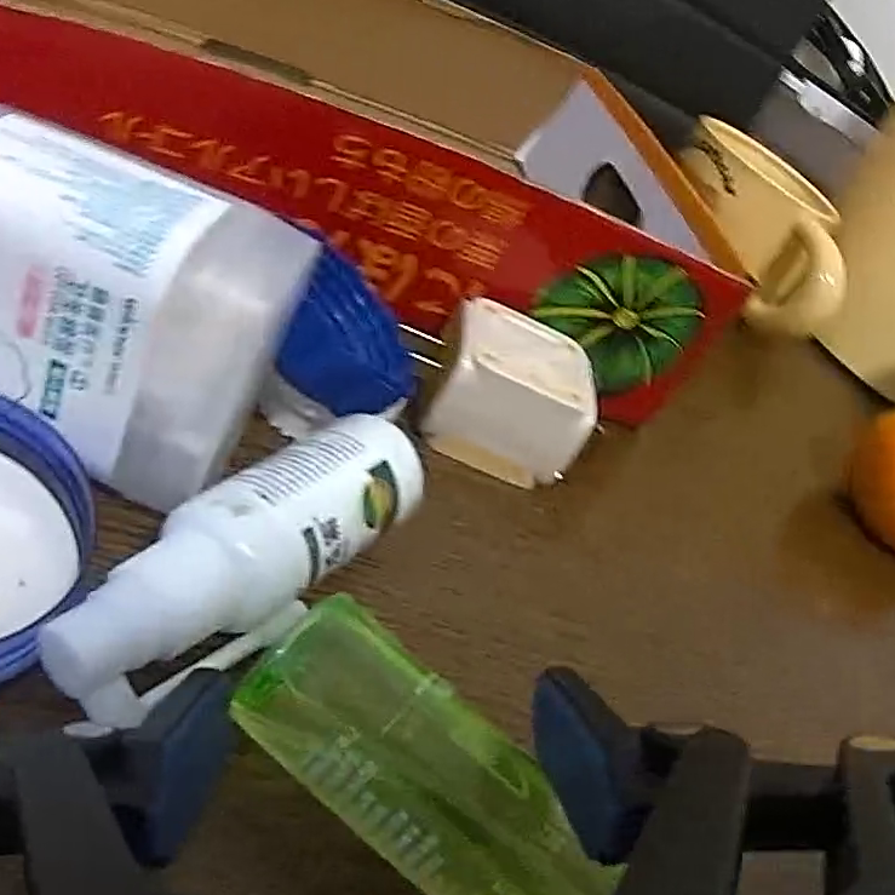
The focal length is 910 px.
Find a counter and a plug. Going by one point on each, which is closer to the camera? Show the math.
Counter: pixel (695, 545), depth: about 28.8 cm
Plug: pixel (509, 395), depth: about 24.5 cm
Compare the depths: 24.5 < 28.8
Closer to the camera: plug
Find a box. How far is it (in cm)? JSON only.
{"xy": [201, 109], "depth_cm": 22.5}
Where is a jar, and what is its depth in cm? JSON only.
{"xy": [91, 292], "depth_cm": 15.9}
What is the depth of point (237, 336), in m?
0.168
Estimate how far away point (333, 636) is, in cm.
16.1
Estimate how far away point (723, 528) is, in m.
0.302
